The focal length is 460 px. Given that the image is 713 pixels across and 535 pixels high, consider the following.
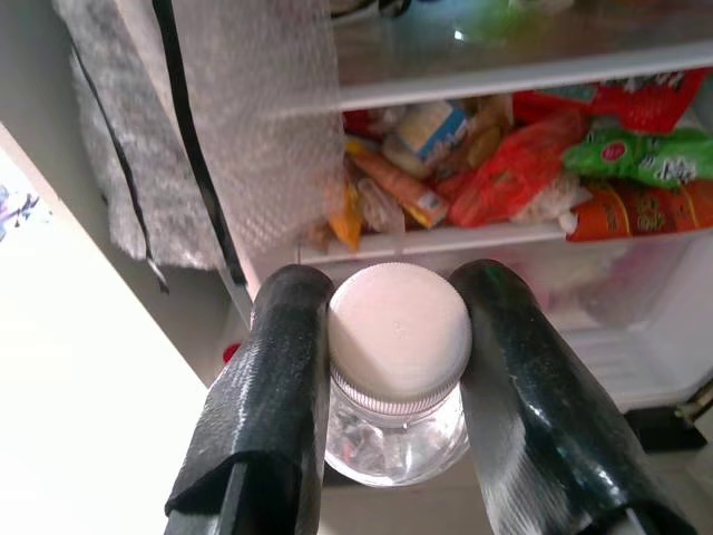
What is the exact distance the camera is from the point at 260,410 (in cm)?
5.8

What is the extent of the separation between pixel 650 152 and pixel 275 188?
1.381 feet

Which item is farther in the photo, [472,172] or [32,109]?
[472,172]

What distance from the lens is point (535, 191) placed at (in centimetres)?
53.9

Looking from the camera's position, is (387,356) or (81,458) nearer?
(387,356)

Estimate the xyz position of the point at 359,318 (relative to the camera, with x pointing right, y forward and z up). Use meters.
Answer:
(0.000, 0.082, -0.009)

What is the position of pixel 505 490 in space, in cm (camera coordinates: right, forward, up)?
(2.2, 6.7, -3.3)

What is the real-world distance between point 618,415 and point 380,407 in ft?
0.118

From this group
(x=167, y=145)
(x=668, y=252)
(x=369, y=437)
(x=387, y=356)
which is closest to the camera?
(x=387, y=356)

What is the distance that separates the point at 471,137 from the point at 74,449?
2.988ft

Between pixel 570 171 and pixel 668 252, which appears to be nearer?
pixel 570 171

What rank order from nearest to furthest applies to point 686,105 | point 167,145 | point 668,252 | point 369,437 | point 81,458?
point 369,437
point 167,145
point 686,105
point 668,252
point 81,458

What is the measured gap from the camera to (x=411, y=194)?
0.577 meters

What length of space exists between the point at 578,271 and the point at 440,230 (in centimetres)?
22.9

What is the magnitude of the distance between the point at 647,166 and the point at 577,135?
0.086 metres

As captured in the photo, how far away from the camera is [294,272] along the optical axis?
0.087m

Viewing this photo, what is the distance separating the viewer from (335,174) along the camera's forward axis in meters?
0.441

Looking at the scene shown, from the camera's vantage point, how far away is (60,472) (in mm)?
837

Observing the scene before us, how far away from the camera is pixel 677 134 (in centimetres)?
49.8

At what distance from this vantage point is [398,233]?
582mm

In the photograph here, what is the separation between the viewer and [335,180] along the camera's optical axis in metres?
0.445

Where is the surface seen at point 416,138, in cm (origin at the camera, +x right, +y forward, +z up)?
(7.1, 56.1, 16.0)

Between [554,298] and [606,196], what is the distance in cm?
20.8
